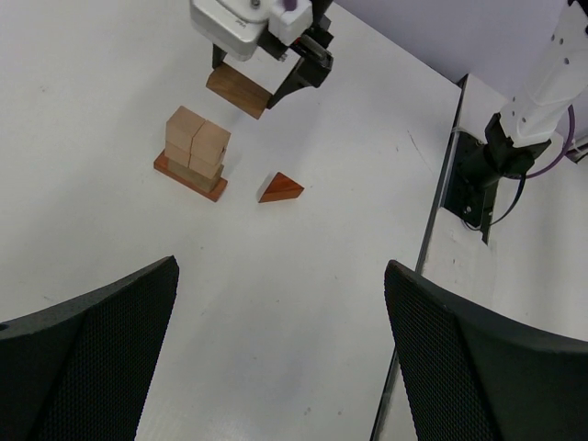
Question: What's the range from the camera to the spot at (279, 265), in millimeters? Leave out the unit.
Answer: 461

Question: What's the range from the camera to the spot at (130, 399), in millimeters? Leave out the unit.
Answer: 109

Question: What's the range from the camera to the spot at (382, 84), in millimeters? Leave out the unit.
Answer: 679

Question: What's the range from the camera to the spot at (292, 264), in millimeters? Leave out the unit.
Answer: 468

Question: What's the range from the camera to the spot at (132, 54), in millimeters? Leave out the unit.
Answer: 509

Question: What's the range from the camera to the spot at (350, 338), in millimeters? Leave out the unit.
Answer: 456

